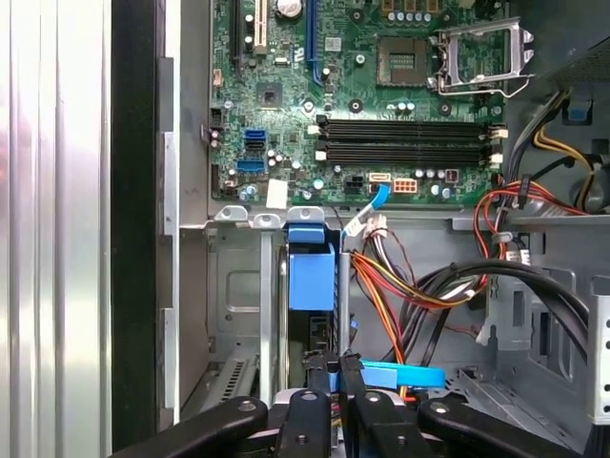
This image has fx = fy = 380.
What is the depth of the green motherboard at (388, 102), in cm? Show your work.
Actual span ≈ 24.2 cm
Edge pixels: (211, 101), (502, 103)
Apparent span = √((502 - 211)² + (103 - 101)²) = 291 px
Depth = focal length · actual span / apparent span = 380 · 24.2 / 291 = 31.6 cm
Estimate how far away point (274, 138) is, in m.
0.309
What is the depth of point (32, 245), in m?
0.327
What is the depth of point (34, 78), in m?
0.323
